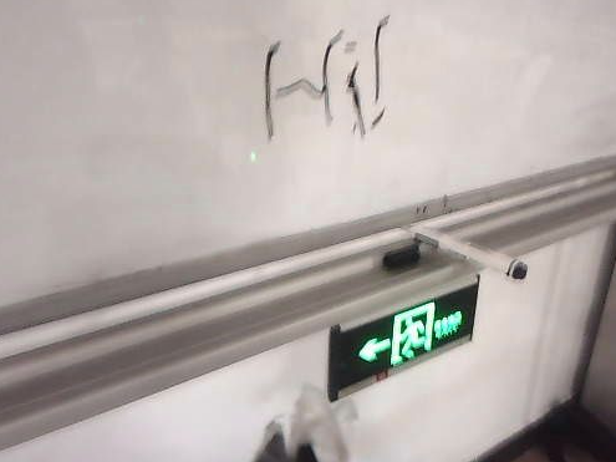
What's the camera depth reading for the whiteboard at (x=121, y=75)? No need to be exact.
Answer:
33 centimeters
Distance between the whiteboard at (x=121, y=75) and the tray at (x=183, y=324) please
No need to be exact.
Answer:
17 centimeters
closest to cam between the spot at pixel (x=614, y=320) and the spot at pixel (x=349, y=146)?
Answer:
the spot at pixel (x=349, y=146)
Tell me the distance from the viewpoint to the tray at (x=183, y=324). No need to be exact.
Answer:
41 centimeters
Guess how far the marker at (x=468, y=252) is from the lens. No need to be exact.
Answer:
48 centimeters
